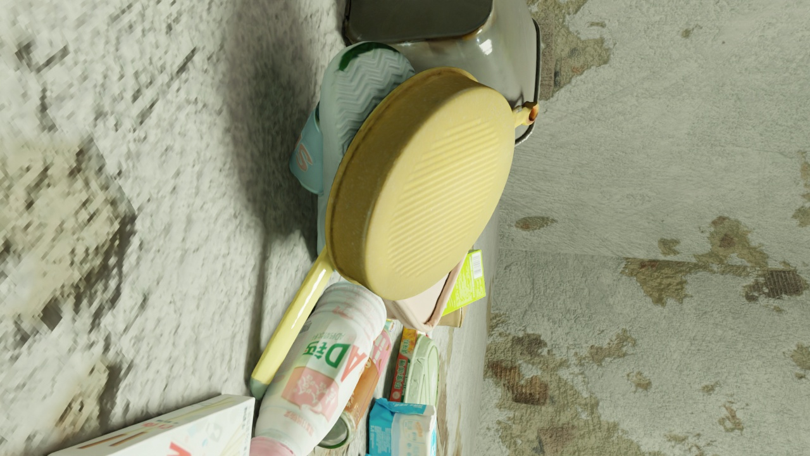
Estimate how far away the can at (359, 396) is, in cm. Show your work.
Edge pixels: (393, 323), (324, 448)
Real span across the line of sight ≈ 14.5 cm
Span in pixels = √((393 − 324)² + (448 − 323)²) = 143 px
Focal length ≈ 580 px
Distance from the camera = focal length × real span ÷ span in pixels = 580 × 14.5 ÷ 143 = 58.8 cm
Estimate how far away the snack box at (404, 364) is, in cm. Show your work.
Edge pixels: (412, 329), (396, 402)
Real span across the line of sight ≈ 12.4 cm
Span in pixels = √((412 − 396)² + (402 − 329)²) = 75 px
Distance from the camera = focal length × real span ÷ span in pixels = 580 × 12.4 ÷ 75 = 95.9 cm
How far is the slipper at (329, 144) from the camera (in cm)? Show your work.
Edge pixels: (413, 69), (317, 253)
Real span across the line of sight ≈ 18.0 cm
Span in pixels = √((413 − 317)² + (253 − 69)²) = 208 px
Distance from the camera = focal length × real span ÷ span in pixels = 580 × 18.0 ÷ 208 = 50.2 cm
